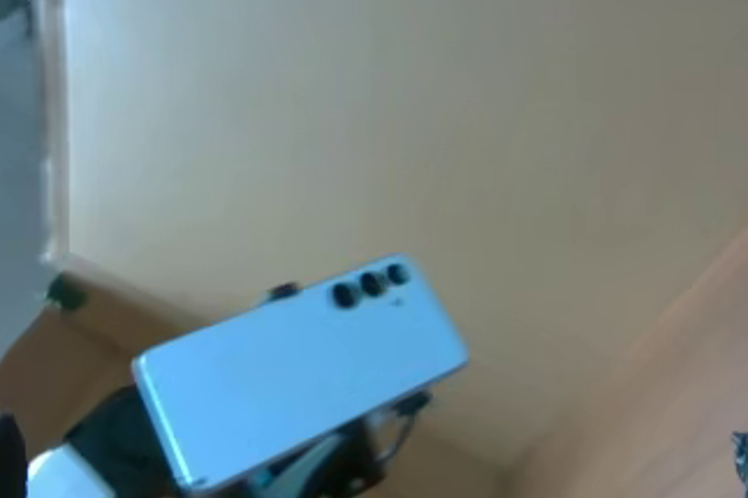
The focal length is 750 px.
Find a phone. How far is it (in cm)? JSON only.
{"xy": [295, 369], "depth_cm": 35.0}
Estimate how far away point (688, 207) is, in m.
0.720
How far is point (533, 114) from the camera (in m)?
0.717
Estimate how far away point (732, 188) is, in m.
0.689
